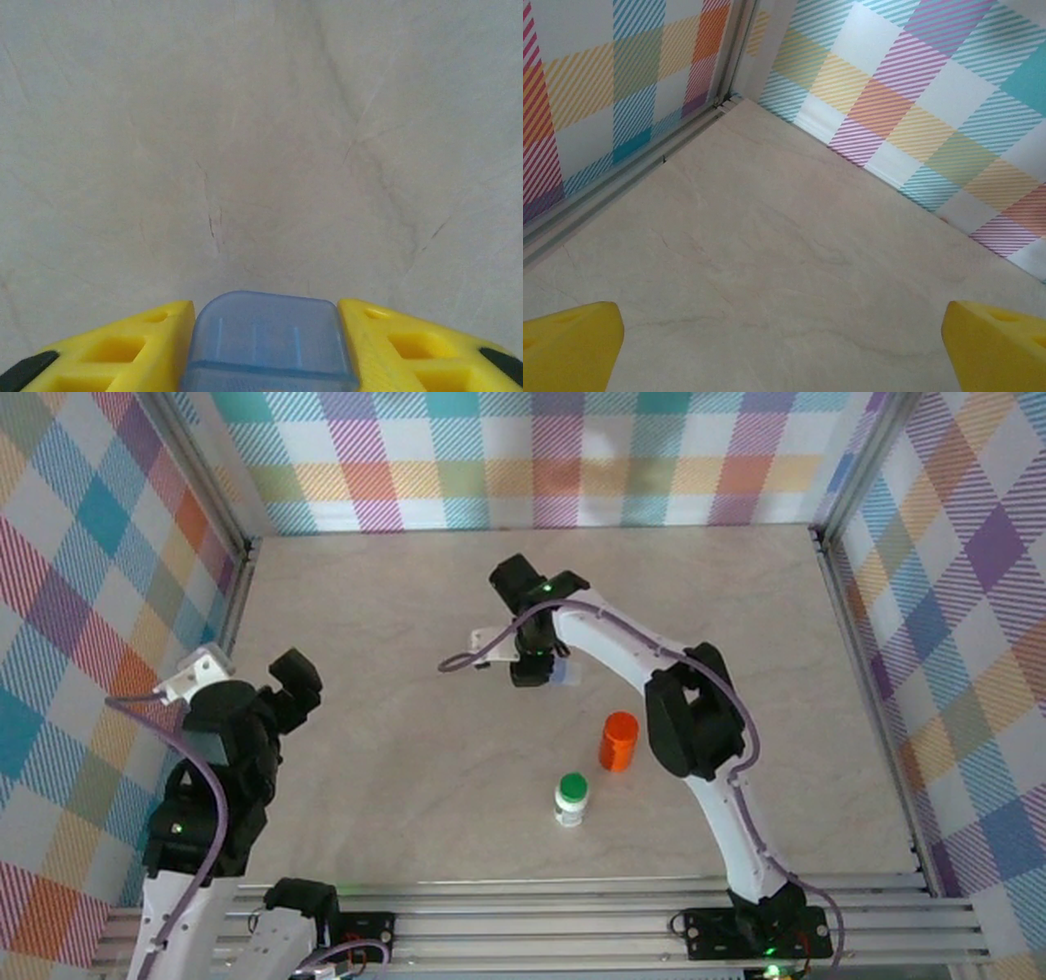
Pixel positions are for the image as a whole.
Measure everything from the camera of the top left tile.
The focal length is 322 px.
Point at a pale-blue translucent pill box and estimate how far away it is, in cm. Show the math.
Position in the image: (268, 339)
Edge pixels: (191, 341), (345, 341)
Size in the image = 345 - 191 = 154 px
Actual size ≈ 3.8 cm
Distance = focal length × actual size / size in the image = 322 × 3.8 / 154 = 7.9 cm
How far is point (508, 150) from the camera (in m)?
0.161
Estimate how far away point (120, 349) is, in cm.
7.1
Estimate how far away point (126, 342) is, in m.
0.070
